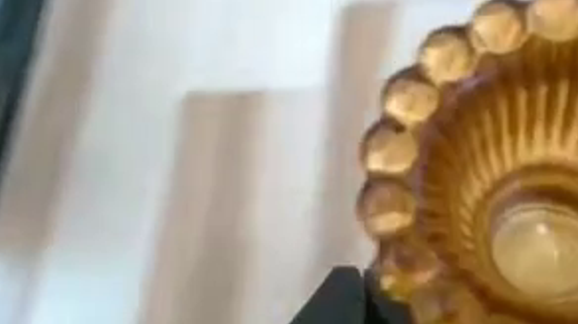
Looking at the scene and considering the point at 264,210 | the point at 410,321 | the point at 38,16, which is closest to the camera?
the point at 410,321

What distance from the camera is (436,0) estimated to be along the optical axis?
16.1 cm

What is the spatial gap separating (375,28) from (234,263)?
68mm

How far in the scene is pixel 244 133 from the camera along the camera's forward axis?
0.537 ft

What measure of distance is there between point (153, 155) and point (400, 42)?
6.9 centimetres

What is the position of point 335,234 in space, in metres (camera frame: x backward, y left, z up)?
(-0.147, -0.011, -0.017)

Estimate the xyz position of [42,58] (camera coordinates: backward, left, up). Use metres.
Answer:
(-0.193, 0.072, 0.030)

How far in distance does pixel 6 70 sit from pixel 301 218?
105mm

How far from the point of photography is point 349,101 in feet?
0.52

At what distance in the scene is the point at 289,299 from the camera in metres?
0.14

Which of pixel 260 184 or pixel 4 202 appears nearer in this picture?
pixel 260 184

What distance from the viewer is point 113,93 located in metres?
0.18

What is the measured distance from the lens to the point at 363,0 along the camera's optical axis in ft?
0.55

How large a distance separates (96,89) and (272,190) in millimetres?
63

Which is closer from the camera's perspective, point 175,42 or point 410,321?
point 410,321

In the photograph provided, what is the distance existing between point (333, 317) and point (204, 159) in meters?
0.09

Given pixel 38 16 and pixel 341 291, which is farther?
pixel 38 16

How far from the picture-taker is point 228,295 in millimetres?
149

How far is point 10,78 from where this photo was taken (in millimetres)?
193

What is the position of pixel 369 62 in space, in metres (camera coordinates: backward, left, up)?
(-0.161, -0.020, 0.025)

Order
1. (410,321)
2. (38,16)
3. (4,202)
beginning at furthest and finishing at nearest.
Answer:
1. (38,16)
2. (4,202)
3. (410,321)

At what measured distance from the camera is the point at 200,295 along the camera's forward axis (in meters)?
0.15
